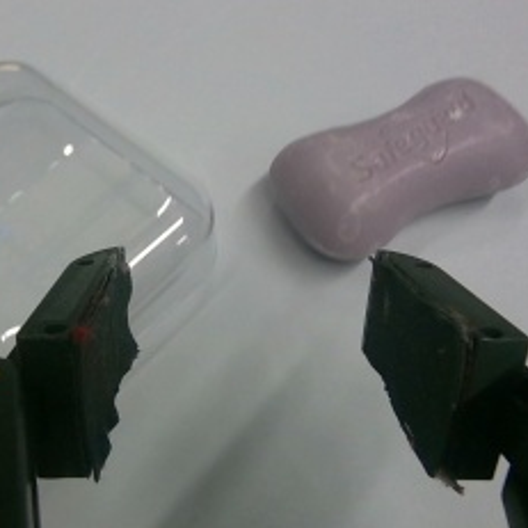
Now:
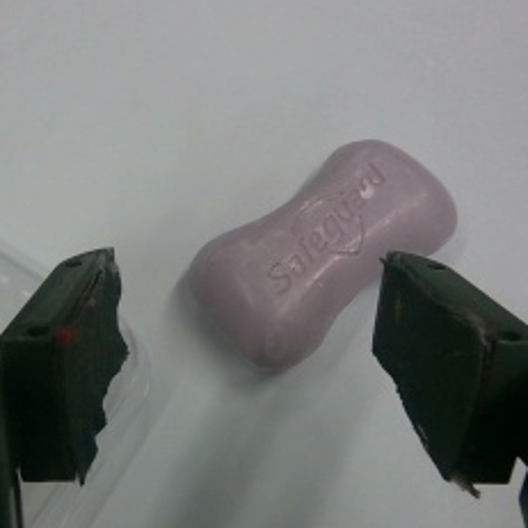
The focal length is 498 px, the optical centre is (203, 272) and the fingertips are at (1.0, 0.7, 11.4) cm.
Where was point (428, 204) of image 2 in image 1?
[513, 134]
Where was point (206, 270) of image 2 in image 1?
[293, 156]
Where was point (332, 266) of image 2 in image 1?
[414, 170]
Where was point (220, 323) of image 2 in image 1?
[297, 203]
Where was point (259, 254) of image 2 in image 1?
[345, 147]
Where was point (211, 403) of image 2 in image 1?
[273, 284]
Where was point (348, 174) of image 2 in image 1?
[440, 97]
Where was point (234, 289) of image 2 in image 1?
[317, 173]
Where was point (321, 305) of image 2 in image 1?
[399, 200]
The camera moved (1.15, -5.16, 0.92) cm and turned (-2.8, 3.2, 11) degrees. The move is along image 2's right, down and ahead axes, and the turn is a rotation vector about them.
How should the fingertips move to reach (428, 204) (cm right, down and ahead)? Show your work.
In image 1: (513, 134)
Lens distortion: small
With the camera's turn undone = (513, 134) rotated by (2.8, -3.2, -11) degrees = (447, 59)
Parallax in y = 59 − 204 = -145 px
Pixels from centre = 59 − 272 = -213 px
Depth = (focal length × move down − pixels from centre × move ahead) / parallax = (498 × (-5.16) − (-213) × 0.92) / (-145) = (-2569.68 − (-195.96)) / (-145) = -2373.72 / (-145) = 16.4 cm
Right of the camera = (x − centre x) × depth / focal length = (428 − 203) × 16.4 / 498 = 7.4 cm
Down from the camera = (y − centre y) × depth / focal length = (204 − 272) × 16.4 / 498 = -2.2 cm
Offset = (right, down, depth) − fingertips = (7.4, -2.2, 16.4) − (1.0, 0.7, 11.4) = (6.4, -2.9, 5.0) cm
Between the fingers? no
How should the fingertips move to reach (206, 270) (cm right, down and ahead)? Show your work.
In image 1: (293, 156)
Lens distortion: small
With the camera's turn undone = (293, 156) rotated by (2.8, -3.2, -11) degrees = (240, 119)
Parallax in y = 119 − 270 = -151 px
Pixels from centre = 119 − 272 = -153 px
Depth = (focal length × move down − pixels from centre × move ahead) / parallax = (498 × (-5.16) − (-153) × 0.92) / (-151) = (-2569.68 − (-140.76)) / (-151) = -2428.92 / (-151) = 16.1 cm
Right of the camera = (x − centre x) × depth / focal length = (206 − 203) × 16.1 / 498 = 0.1 cm
Down from the camera = (y − centre y) × depth / focal length = (270 − 272) × 16.1 / 498 = -0.1 cm
Offset = (right, down, depth) − fingertips = (0.1, -0.1, 16.1) − (1.0, 0.7, 11.4) = (-0.9, -0.8, 4.7) cm
Between the fingers? no
